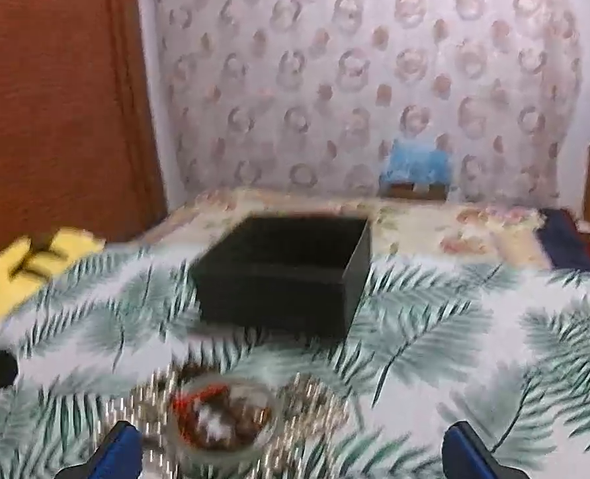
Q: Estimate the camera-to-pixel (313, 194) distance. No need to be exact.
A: 2316 millimeters.
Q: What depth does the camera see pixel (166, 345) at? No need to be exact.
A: 320 millimeters.
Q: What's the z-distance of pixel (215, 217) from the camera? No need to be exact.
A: 1414 millimeters.
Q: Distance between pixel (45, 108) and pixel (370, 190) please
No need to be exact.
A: 1684 millimeters.
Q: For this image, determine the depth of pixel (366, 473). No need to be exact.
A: 191 millimeters.
